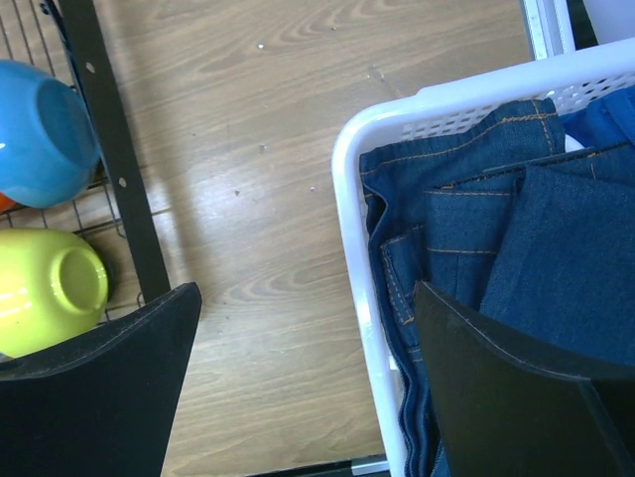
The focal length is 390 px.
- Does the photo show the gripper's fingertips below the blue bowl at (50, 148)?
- yes
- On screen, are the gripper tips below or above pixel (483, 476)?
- above
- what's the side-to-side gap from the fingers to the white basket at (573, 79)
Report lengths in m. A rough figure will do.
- 0.16 m right
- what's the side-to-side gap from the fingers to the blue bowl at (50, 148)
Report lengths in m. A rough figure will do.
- 0.19 m left
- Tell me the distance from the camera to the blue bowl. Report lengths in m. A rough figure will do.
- 0.28 m
